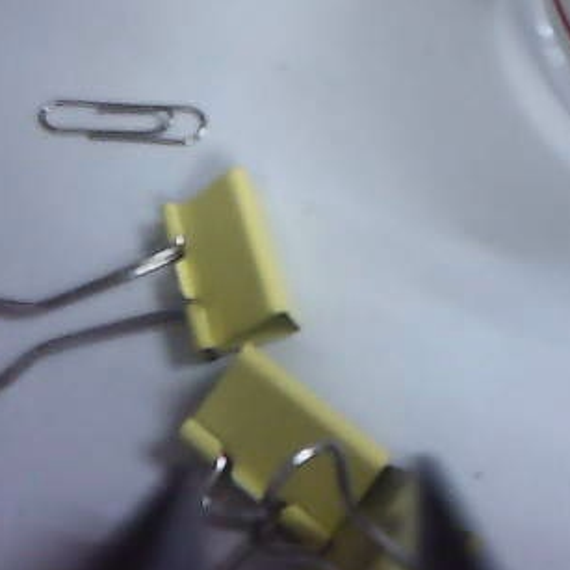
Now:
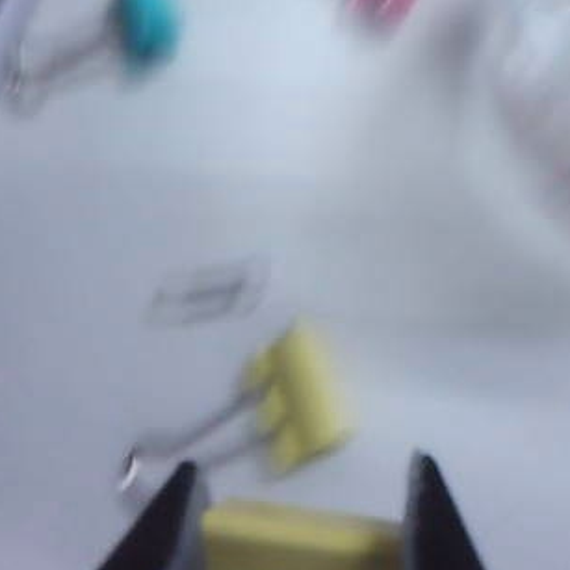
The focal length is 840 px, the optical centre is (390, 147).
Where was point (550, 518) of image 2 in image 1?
[541, 489]
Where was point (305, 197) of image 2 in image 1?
[282, 43]
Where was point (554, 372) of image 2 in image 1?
[567, 307]
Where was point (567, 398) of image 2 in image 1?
out of view
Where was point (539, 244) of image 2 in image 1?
[566, 156]
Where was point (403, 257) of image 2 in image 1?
[396, 136]
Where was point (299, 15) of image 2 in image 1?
out of view
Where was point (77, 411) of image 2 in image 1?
out of view
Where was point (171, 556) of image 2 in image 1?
on the gripper
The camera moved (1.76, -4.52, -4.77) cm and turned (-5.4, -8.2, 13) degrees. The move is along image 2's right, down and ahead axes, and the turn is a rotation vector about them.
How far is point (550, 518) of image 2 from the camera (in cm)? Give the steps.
Same point in image 1: (541, 489)
Lens distortion: small
Corrected for the turn = (541, 489) rotated by (5.4, 8.2, -13) degrees = (728, 357)
Shift in x = 728 - 550 = 178 px
Pixels from centre = 728 - 390 = 338 px
Depth = (focal length * move right - pixels from centre * move ahead) / shift = (840 * 1.76 - 338 * (-4.77)) / 178 = (1478.4 - (-1612.26)) / 178 = 3090.66 / 178 = 17.4 cm
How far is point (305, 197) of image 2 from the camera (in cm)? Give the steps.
Same point in image 1: (282, 43)
Lens distortion: small
Corrected for the turn = (282, 43) rotated by (5.4, 8.2, -13) degrees = (371, -23)
Shift in y = -23 - 197 = -220 px
Pixels from centre = -23 - 147 = -170 px
Depth = (focal length * move down - pixels from centre * move ahead) / shift = (840 * (-4.52) - (-170) * (-4.77)) / (-220) = (-3796.8 - 810.9) / (-220) = -4607.7 / (-220) = 20.9 cm
